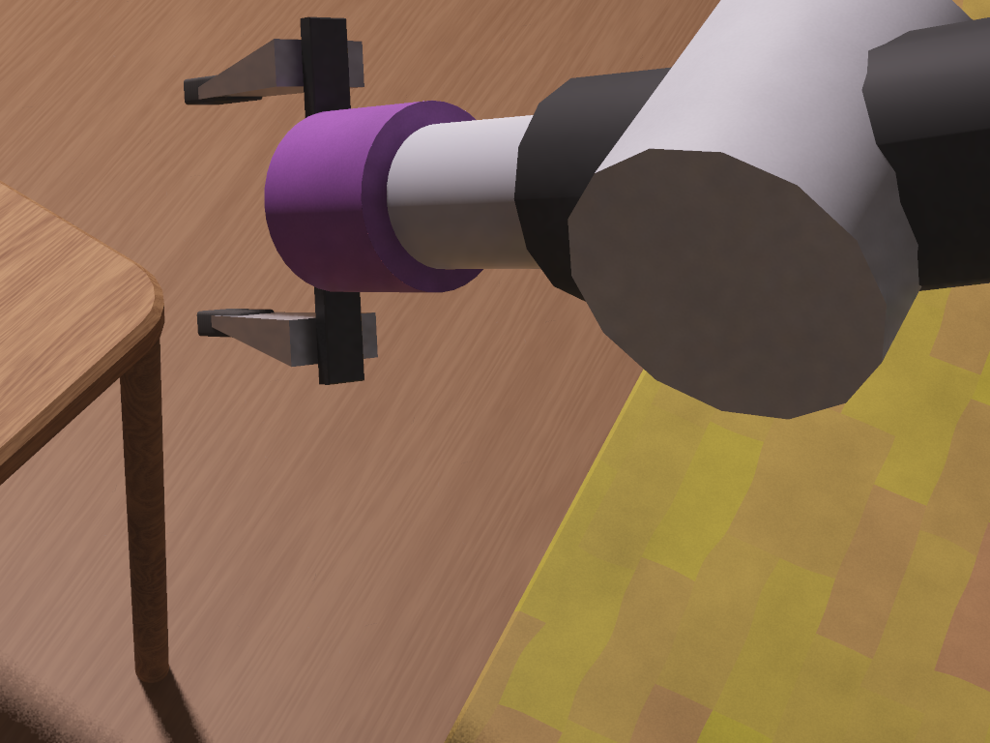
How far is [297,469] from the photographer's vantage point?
5.852 ft

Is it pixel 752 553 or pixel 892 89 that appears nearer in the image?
pixel 892 89

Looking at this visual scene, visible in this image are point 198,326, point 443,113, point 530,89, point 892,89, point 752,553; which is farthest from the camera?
point 530,89

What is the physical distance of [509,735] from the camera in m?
0.70

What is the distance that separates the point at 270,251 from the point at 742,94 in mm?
1518

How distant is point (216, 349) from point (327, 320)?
1.24 m

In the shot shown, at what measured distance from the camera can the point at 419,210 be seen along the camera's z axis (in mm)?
581

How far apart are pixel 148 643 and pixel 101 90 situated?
731 millimetres

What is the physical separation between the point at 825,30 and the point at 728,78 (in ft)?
0.10

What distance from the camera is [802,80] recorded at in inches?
18.35

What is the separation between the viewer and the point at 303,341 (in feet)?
2.12

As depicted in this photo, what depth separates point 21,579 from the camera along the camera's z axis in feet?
5.50

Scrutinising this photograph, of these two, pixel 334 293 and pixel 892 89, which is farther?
pixel 334 293

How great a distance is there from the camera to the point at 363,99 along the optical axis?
2.11m

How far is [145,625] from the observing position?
5.113 feet

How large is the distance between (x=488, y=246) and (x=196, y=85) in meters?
0.17

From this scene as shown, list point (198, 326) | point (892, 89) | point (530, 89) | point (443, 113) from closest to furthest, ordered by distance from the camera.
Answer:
point (892, 89) → point (443, 113) → point (198, 326) → point (530, 89)

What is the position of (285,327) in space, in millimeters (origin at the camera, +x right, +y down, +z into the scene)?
(-69, -14, 644)

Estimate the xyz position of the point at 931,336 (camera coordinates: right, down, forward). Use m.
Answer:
(0.190, -0.015, 0.849)

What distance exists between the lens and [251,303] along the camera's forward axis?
1907 mm

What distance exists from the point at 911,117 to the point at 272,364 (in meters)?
1.44

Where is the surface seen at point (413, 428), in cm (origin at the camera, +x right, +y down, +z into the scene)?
(-7.6, 5.3, 183.0)

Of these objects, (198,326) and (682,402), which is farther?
(682,402)
